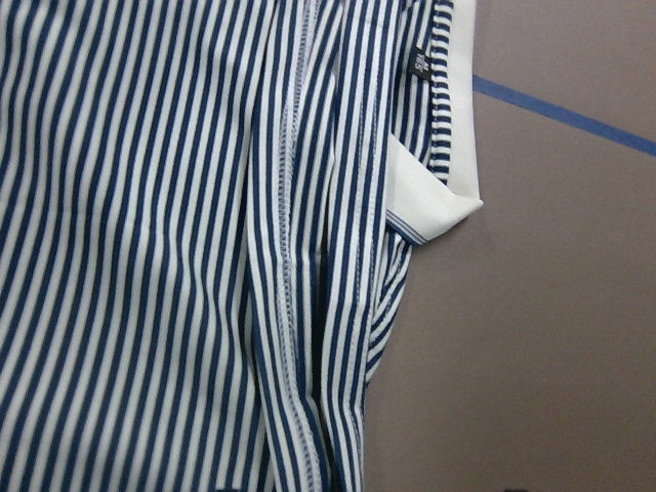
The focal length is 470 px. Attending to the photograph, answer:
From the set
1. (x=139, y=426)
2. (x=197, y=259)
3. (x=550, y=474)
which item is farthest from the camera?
(x=550, y=474)

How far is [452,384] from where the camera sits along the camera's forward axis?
9.05 inches

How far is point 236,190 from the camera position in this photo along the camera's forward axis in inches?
8.41

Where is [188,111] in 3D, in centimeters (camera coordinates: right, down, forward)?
(-6.4, -6.1, 21.5)

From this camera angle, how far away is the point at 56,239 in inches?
7.44

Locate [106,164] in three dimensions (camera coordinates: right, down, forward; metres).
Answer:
(-0.094, -0.034, 0.200)

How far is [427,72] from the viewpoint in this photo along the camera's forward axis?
0.253m

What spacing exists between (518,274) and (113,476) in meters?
0.210

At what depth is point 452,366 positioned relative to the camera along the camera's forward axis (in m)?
0.232

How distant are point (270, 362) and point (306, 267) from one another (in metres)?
0.044

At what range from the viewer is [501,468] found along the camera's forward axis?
22.8 cm

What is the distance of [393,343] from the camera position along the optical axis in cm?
22.6

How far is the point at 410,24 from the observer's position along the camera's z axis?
0.259m

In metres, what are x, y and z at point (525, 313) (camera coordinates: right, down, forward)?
(0.104, 0.036, 0.251)

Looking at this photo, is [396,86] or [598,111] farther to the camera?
[598,111]

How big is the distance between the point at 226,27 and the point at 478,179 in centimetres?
15.1

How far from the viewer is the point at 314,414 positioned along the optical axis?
0.660ft

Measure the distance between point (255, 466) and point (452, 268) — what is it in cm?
13.2

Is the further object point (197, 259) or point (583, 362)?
point (583, 362)

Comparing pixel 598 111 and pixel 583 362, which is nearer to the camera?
pixel 583 362

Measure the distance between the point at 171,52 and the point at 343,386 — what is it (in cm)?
17.0

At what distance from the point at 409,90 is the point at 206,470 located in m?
0.206

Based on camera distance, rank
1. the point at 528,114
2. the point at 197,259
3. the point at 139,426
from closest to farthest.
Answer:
the point at 139,426 → the point at 197,259 → the point at 528,114
